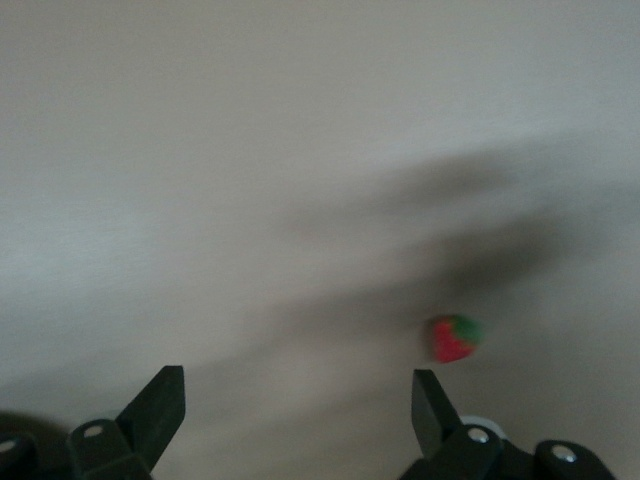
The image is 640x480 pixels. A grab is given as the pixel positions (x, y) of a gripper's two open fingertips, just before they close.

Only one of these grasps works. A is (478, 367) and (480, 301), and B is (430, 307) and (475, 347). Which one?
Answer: B

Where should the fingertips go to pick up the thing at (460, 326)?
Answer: [[446, 305], [451, 371]]

